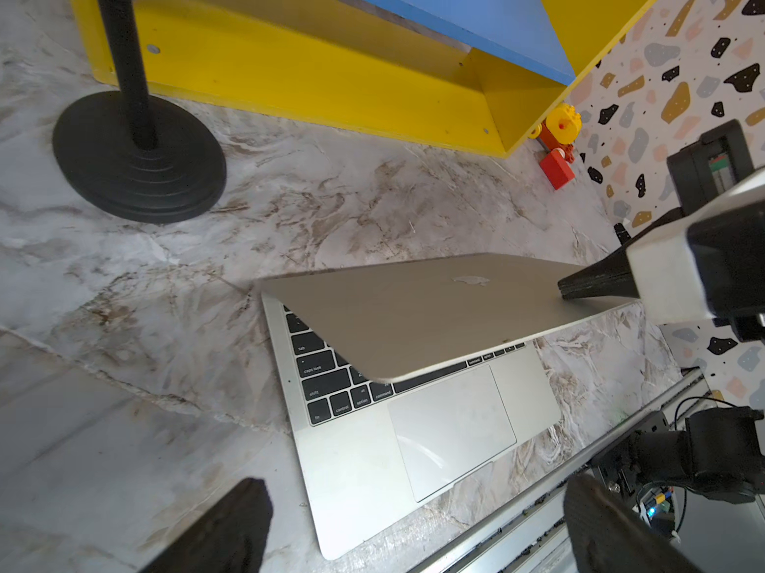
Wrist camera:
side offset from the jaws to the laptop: 2 centimeters left
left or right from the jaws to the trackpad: Right
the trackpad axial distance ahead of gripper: 19 centimeters
